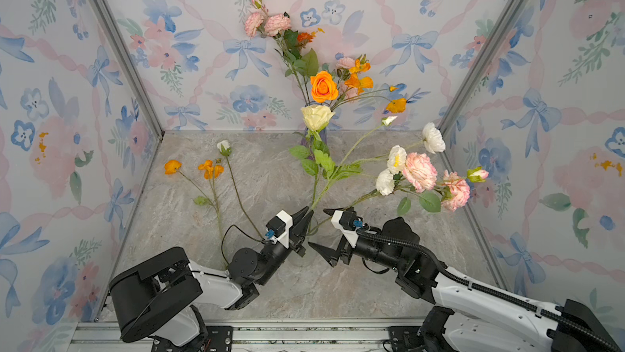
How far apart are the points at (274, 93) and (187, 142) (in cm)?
40.6
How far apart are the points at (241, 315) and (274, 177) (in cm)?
47.2
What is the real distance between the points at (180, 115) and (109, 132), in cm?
31.6
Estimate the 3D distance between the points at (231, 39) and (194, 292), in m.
0.79
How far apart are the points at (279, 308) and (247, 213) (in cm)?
31.4
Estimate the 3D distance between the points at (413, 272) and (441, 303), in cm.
7.0
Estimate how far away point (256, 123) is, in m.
1.24
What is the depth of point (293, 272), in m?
0.88
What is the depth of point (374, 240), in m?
0.66
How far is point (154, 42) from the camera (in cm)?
96.7
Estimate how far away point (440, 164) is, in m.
1.14
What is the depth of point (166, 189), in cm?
106.0
